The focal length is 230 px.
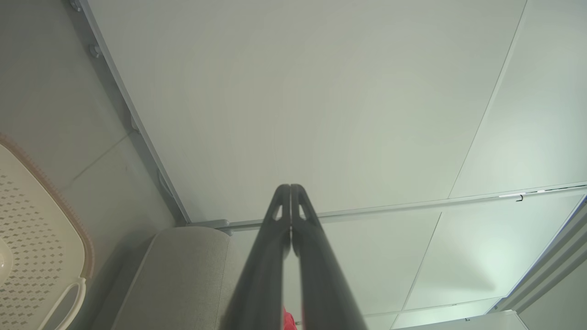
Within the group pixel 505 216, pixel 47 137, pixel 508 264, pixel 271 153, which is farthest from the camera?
pixel 508 264

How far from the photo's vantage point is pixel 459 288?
1.475 metres

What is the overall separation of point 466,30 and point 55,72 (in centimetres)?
105.2

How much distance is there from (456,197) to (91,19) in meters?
1.403

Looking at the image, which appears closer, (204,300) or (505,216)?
(204,300)

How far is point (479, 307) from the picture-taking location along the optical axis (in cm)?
157.8

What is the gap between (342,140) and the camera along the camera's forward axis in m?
0.785

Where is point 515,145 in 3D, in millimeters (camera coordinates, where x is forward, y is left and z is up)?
(819, -844, 54)

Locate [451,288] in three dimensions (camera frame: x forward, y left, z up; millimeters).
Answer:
(1473, -1066, -866)

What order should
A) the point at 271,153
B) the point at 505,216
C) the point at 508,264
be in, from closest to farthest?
the point at 271,153 → the point at 505,216 → the point at 508,264

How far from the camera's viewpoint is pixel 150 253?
0.588 m

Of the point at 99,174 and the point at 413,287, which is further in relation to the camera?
the point at 413,287

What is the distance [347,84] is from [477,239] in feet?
3.753

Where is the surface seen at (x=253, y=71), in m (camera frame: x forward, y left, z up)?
(0.644, 0.110, 0.253)

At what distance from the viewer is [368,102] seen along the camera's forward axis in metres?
0.709

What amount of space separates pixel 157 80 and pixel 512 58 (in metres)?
1.050

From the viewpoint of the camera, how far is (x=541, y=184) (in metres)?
0.946

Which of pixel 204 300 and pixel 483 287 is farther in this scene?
pixel 483 287

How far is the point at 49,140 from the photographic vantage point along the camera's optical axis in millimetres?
476

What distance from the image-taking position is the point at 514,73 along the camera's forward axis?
0.661 metres

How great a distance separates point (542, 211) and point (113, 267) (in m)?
1.793

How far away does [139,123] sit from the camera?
0.721 meters

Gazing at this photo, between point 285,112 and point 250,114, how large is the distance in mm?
113
